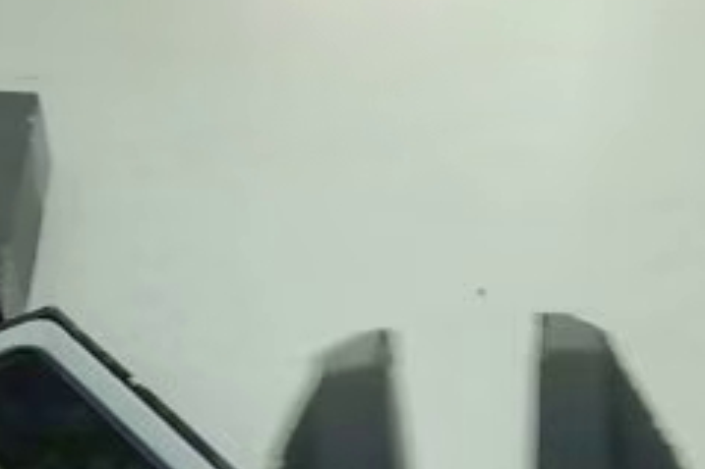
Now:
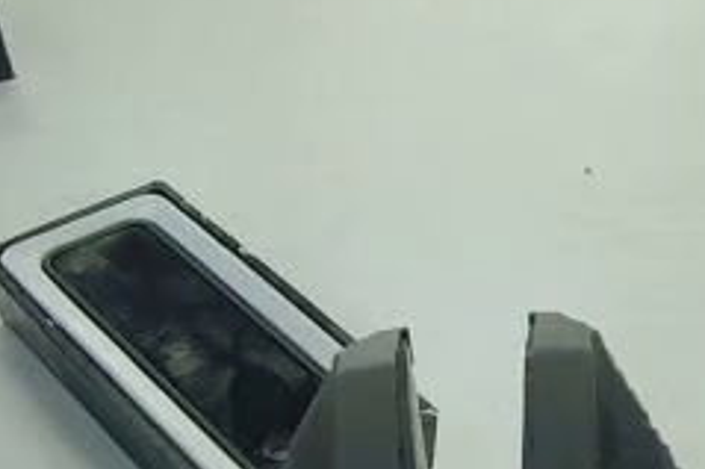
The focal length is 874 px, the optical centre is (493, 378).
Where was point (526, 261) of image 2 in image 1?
[415, 384]
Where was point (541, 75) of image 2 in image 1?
[439, 195]
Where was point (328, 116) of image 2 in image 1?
[230, 232]
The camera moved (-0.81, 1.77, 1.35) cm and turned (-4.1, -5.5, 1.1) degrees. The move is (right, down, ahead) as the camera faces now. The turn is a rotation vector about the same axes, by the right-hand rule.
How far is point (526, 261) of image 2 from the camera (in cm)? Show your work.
Match in image 1: (415, 384)
Lens distortion: small
With the camera's turn undone = (415, 384) rotated by (4.1, 5.5, -1.1) degrees = (499, 322)
Disparity in y = 322 - 261 = 61 px
Pixels from centre = 322 - 378 = -56 px
Depth = (focal length * move down - pixels from centre * move ahead) / disparity = (874 * 1.77 - (-56) * 1.35) / 61 = (1546.98 - (-75.6)) / 61 = 1622.58 / 61 = 26.6 cm
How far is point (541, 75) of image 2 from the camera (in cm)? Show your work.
Match in image 1: (439, 195)
Lens distortion: small
With the camera's turn undone = (439, 195) rotated by (4.1, 5.5, -1.1) degrees = (519, 129)
Disparity in y = 129 - 75 = 54 px
Pixels from centre = 129 - 378 = -249 px
Depth = (focal length * move down - pixels from centre * move ahead) / disparity = (874 * 1.77 - (-249) * 1.35) / 54 = (1546.98 - (-336.15)) / 54 = 1883.13 / 54 = 34.9 cm
